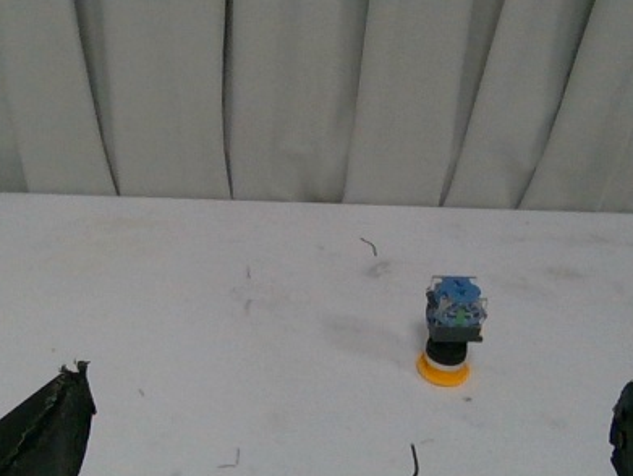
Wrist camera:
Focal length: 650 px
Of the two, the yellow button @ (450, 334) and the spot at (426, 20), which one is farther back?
spot at (426, 20)

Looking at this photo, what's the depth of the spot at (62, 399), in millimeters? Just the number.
88

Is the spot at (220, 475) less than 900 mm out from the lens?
yes

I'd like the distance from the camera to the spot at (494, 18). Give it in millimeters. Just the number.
587

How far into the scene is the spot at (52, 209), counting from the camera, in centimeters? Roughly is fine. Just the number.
66

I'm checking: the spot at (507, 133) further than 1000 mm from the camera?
no

